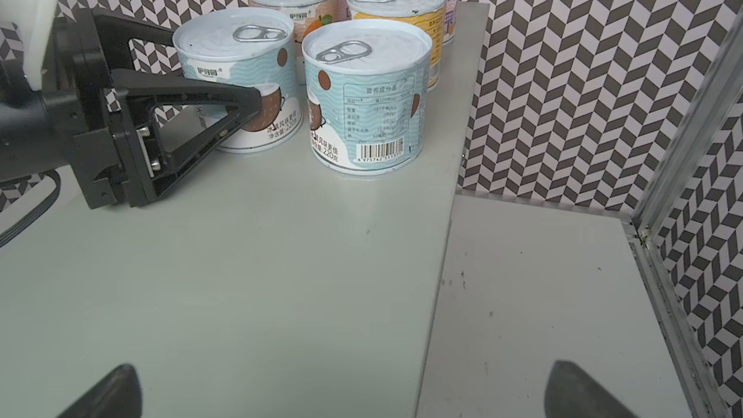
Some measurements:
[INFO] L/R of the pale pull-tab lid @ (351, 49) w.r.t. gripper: Right.
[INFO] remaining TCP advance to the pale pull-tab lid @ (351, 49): 17 centimeters.
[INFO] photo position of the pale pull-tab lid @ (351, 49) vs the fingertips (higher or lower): Higher.
